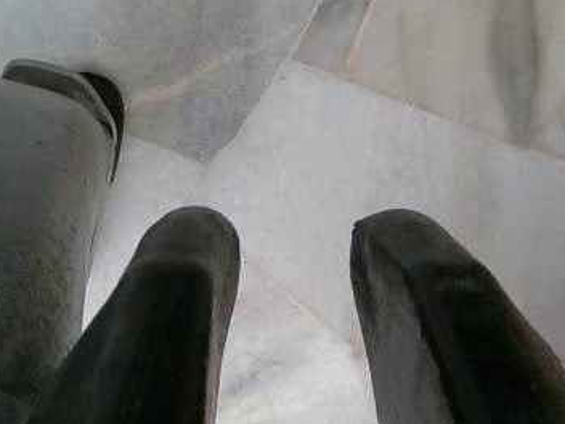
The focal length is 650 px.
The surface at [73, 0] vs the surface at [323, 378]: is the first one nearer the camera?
Yes.
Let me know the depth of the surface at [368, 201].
0.669 metres.
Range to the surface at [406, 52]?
0.643 metres.
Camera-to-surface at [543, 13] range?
0.671 metres.
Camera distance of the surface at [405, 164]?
0.670 metres.
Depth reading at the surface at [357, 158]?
0.655 metres.
